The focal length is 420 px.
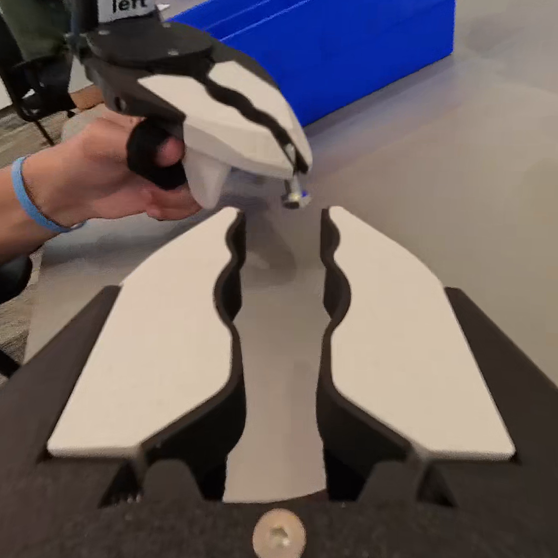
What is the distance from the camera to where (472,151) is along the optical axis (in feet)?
0.943

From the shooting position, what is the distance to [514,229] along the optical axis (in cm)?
22.9

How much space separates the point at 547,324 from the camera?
18.7 cm

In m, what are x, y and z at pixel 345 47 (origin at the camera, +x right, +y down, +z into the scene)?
(0.059, -0.205, 0.356)

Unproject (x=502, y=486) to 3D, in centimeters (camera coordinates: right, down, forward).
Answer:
(3.1, 2.8, 6.1)

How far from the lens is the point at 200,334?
0.271 ft

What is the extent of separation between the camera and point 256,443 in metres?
0.195

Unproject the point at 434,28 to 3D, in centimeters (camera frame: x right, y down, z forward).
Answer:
(14.5, -23.5, 37.5)

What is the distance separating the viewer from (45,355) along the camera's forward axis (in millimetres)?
79

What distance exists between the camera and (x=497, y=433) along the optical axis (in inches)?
2.62

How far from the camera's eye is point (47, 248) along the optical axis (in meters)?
0.390

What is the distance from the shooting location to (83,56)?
0.225 metres
